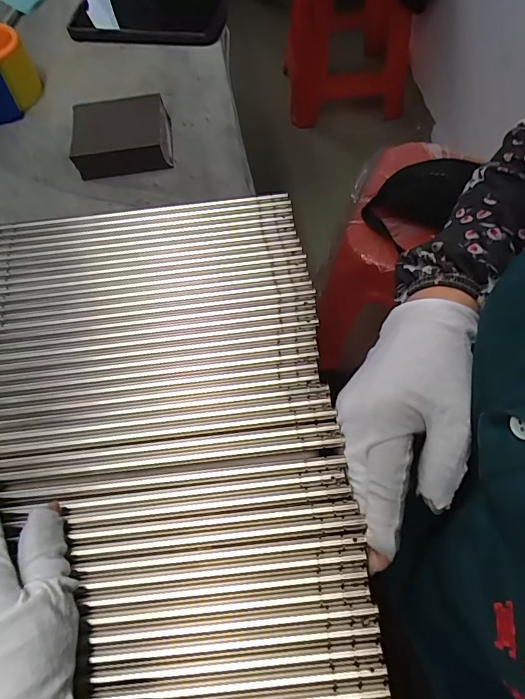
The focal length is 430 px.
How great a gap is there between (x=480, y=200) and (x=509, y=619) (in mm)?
237

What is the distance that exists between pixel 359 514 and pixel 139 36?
513mm

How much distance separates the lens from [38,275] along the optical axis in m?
0.322

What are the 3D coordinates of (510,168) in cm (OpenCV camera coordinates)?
(15.9, -11.7, 27.8)

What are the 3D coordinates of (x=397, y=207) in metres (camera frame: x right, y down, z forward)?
(0.205, -0.217, 0.659)

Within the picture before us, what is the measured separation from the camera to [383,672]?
202 mm

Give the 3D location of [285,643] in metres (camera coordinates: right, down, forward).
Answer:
(0.011, 0.142, 0.210)

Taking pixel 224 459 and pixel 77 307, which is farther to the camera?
pixel 77 307

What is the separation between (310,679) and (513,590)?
0.344ft

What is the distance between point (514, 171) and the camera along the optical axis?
0.278 metres

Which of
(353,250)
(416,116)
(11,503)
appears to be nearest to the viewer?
(11,503)

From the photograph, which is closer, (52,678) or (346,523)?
(52,678)

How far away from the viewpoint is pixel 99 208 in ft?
1.145

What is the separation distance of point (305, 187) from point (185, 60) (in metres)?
0.882

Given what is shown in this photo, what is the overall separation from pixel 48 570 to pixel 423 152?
31.77 inches

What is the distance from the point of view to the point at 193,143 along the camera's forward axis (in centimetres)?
38.7

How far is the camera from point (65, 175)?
374 millimetres

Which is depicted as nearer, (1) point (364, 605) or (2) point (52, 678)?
(2) point (52, 678)

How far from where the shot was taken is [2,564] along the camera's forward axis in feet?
0.672

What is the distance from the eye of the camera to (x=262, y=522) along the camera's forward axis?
23.5 centimetres

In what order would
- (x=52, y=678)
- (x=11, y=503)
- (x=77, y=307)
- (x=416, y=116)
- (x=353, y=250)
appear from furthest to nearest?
(x=416, y=116) > (x=353, y=250) > (x=77, y=307) > (x=11, y=503) > (x=52, y=678)

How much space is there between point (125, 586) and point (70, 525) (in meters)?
0.046

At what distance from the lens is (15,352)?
0.959 feet
